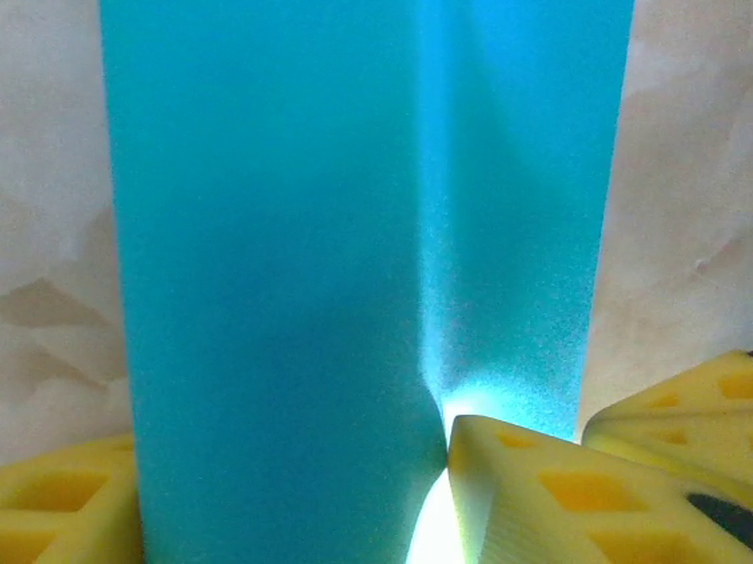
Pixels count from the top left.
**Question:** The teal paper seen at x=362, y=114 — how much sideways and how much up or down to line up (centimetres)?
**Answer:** Move 0.5 cm to the right and 5.9 cm up to align with the teal paper seen at x=362, y=114.

